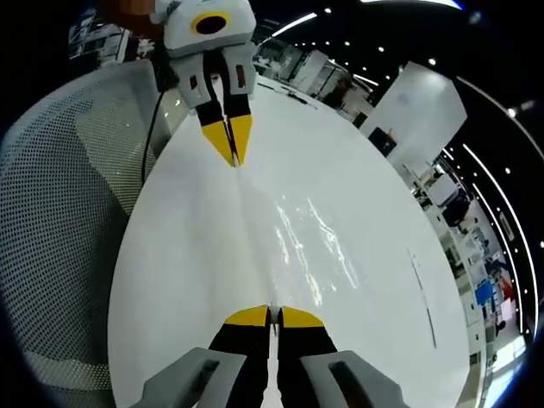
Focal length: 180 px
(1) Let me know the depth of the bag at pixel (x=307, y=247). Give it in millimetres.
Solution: 240 mm
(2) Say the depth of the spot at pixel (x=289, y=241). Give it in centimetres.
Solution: 23.4 cm
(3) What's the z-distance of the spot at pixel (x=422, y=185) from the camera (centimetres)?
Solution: 159.1 cm
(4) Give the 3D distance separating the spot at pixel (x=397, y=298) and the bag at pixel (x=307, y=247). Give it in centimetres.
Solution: 22.2 cm
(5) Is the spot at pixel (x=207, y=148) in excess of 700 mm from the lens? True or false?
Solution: false
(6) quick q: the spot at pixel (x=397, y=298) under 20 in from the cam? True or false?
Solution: true
